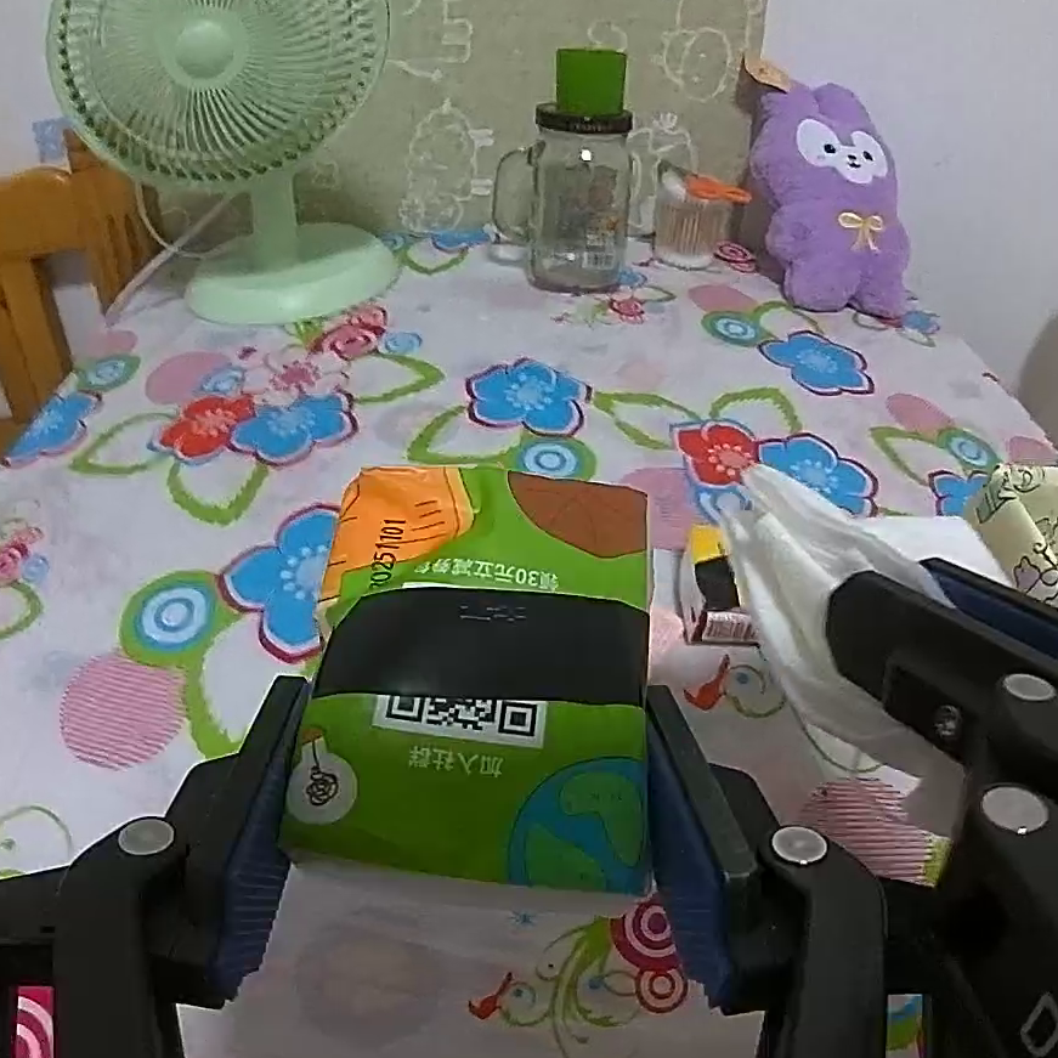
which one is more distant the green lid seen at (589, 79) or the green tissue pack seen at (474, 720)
green lid
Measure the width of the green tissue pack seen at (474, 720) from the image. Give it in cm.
4.7
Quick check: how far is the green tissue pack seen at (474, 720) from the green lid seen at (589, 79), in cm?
49.4
